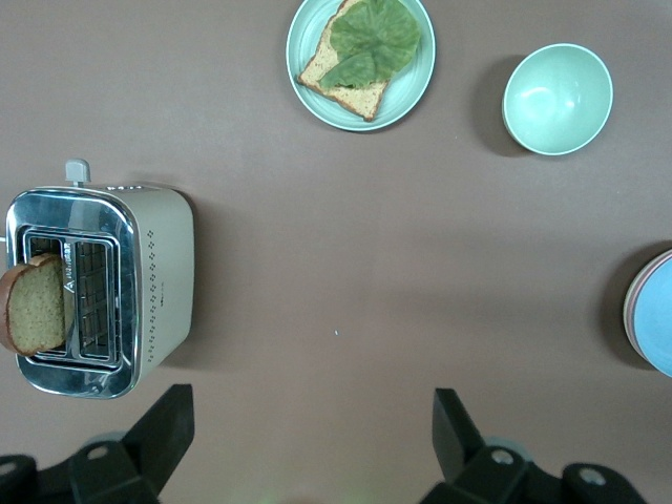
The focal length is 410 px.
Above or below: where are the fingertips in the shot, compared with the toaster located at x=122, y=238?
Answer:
The fingertips appear below the toaster located at x=122, y=238 in the shot.
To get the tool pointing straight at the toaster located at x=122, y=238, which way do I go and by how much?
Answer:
The move is 22.8 centimetres to the left and 5.7 centimetres up.
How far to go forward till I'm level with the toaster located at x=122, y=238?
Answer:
About 28.6 centimetres.
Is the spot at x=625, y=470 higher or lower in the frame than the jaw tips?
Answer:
In the frame, the spot at x=625, y=470 appears lower than the jaw tips.
